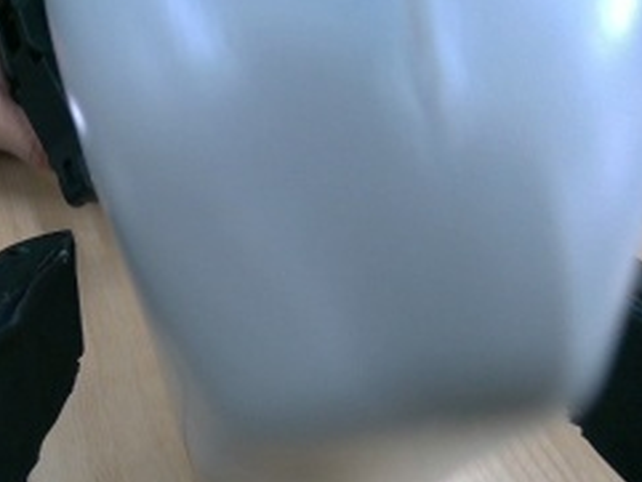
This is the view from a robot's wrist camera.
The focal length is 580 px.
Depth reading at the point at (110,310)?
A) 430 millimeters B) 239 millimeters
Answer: B
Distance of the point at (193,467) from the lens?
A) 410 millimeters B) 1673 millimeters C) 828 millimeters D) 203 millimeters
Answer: D
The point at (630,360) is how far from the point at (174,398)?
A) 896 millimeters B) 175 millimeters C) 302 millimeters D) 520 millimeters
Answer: B
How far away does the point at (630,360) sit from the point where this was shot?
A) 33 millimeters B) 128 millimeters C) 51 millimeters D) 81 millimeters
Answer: D
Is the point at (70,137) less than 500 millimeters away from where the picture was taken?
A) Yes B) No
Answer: A
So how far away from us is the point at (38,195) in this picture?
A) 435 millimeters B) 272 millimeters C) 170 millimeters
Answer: B
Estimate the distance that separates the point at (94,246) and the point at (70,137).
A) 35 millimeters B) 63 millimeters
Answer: B
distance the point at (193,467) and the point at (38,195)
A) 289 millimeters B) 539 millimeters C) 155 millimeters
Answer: C
